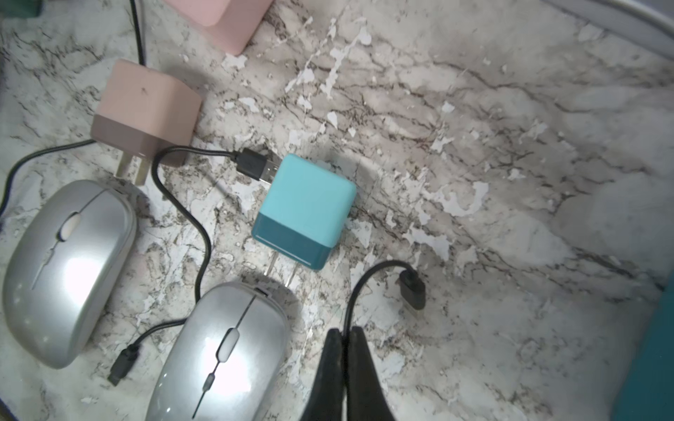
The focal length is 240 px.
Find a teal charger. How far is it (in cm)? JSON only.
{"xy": [306, 212], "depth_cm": 11.5}
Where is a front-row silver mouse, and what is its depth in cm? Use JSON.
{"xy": [223, 353], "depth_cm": 12.1}
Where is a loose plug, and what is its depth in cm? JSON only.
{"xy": [118, 369], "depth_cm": 14.5}
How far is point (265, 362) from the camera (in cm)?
12.2
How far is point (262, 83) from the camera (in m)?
0.145
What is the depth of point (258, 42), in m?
0.146
